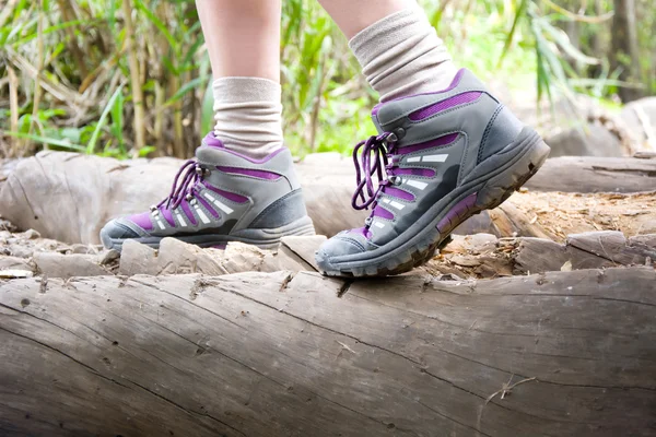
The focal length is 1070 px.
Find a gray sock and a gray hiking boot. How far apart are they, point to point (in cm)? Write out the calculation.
Gray sock: at (403, 56), depth ≈ 114.4 cm
Gray hiking boot: at (430, 175), depth ≈ 114.1 cm
Difference in the image plane ≈ 13.1 cm
Depth difference = 114.4 - 114.1 = 0.3 cm
Distance = sqrt(difference in the image plane^2 + depth difference^2) = sqrt(13.1^2 + 0.3^2) = 13.1 cm
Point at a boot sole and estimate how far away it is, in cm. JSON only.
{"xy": [449, 213], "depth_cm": 113.0}
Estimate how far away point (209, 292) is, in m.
1.17
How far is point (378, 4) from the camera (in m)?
1.14
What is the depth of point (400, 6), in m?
1.14
